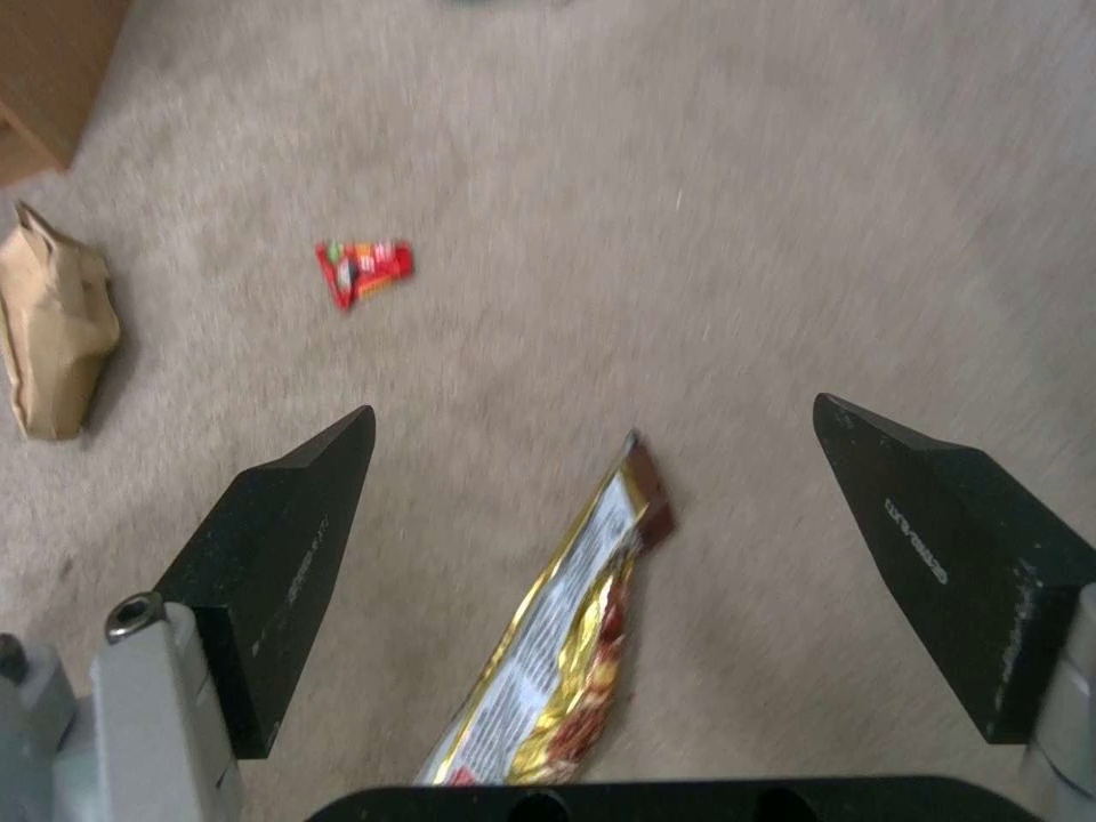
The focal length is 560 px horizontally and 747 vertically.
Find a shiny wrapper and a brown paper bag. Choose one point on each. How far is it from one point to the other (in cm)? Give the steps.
Shiny wrapper: at (559, 651), depth ≈ 29.0 cm
Brown paper bag: at (51, 324), depth ≈ 42.9 cm
Offset across the image ≈ 41.9 cm
Depth offset = 42.9 − 29.0 = 13.9 cm
Total distance = √(offset across the image² + depth offset²) = √(41.9² + 13.9²) = 44.1 cm
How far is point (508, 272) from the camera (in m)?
0.41
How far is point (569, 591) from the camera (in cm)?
29.3
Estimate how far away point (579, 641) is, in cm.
28.7
